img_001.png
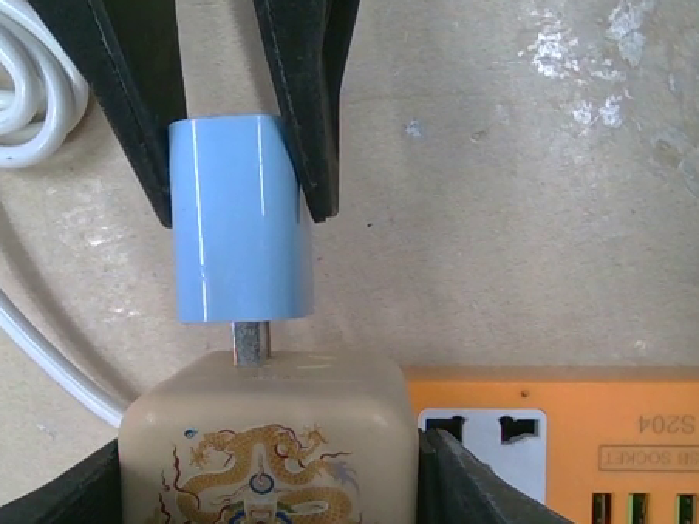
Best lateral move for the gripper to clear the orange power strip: left.
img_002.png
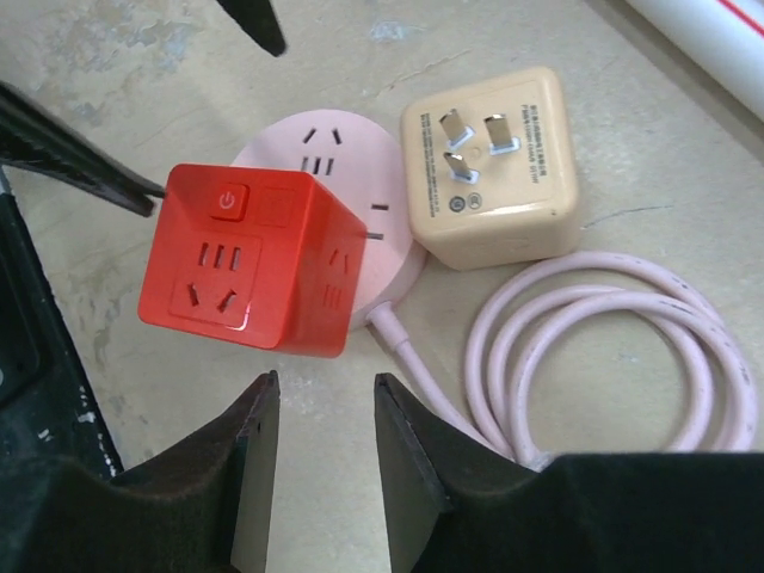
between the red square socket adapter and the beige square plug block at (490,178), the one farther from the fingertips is the beige square plug block.
